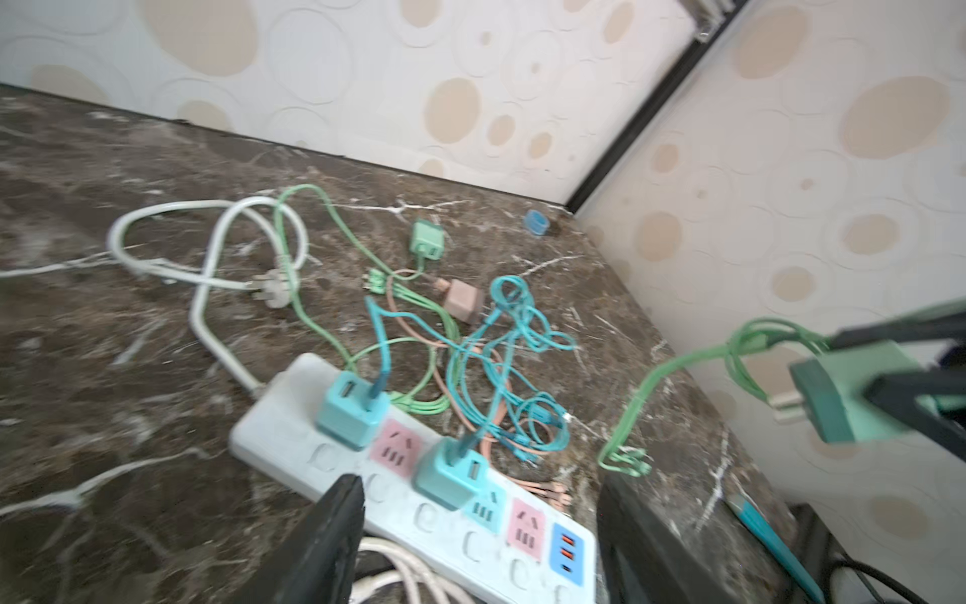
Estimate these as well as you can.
Which has less clearance from the photo's top edge, the teal socket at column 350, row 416 or the white power strip? -> the teal socket
In the image, which direction should the white power strip be nudged to increase its distance from the teal socket, right or left? -> right
If every pixel's y is replaced by the image height minus y, which side of the white power strip does the teal socket land on, left or right? -> left
